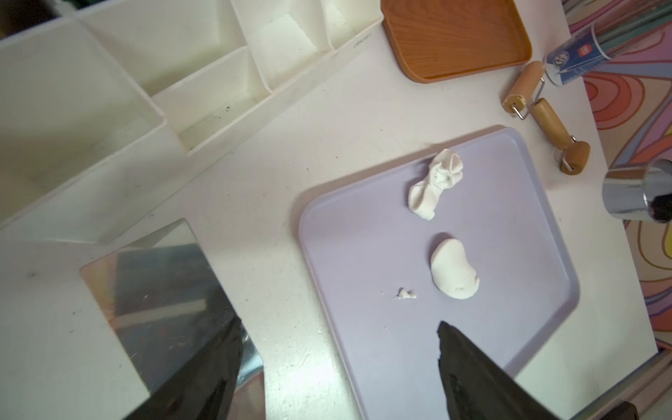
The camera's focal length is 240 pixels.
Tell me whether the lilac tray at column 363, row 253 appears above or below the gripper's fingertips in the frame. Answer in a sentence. The lilac tray at column 363, row 253 appears above the gripper's fingertips in the frame.
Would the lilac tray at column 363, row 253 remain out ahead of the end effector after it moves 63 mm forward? Yep
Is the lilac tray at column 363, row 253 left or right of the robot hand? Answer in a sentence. For the lilac tray at column 363, row 253, it's right.
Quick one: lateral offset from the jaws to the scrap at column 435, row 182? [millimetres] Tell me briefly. Best guess: 117 mm right.
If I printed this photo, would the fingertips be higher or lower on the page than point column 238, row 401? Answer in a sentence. The fingertips are higher in the photo.
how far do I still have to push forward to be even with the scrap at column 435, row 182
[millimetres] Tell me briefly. 198 mm forward.
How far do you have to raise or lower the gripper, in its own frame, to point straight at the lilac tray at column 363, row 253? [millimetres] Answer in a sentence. Shift 63 mm down.
